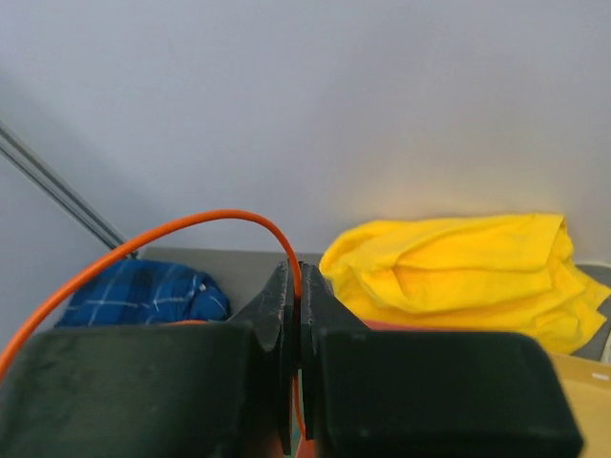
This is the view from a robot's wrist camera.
Comparing pixel (65,131) with pixel (354,170), the nearer to the camera is pixel (354,170).
Seen from the camera, pixel (26,148) lies further off than pixel (320,165) by about 5.2 inches.
The distance from the camera to pixel (350,119) is 16.4 inches.
The photo places pixel (540,39) at a depth of 12.0 inches.
From the viewpoint of this photo, pixel (588,309) is 17.3 inches away.
